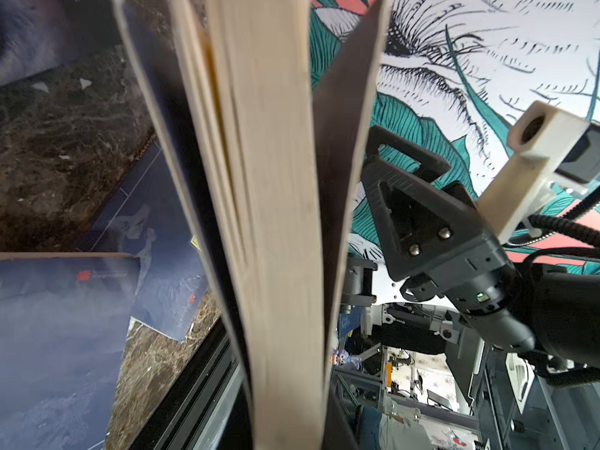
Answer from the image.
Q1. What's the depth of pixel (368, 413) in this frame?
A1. 235.9 cm

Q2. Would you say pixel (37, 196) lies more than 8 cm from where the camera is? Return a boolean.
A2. true

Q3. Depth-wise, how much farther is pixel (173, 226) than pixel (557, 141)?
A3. 7.4 cm

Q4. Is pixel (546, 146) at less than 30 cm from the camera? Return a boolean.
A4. true

